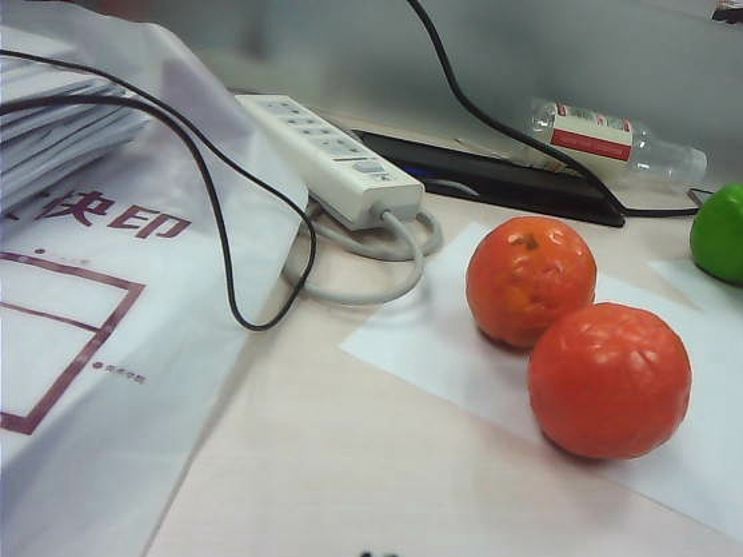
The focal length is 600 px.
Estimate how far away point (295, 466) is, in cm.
26.5
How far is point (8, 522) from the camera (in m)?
0.203
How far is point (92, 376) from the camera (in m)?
0.249
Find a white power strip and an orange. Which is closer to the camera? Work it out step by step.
White power strip: at (351, 180), depth: about 41.3 cm
Orange: at (531, 267), depth: about 33.1 cm
Compare the depths: 33.1 < 41.3
Closer: orange
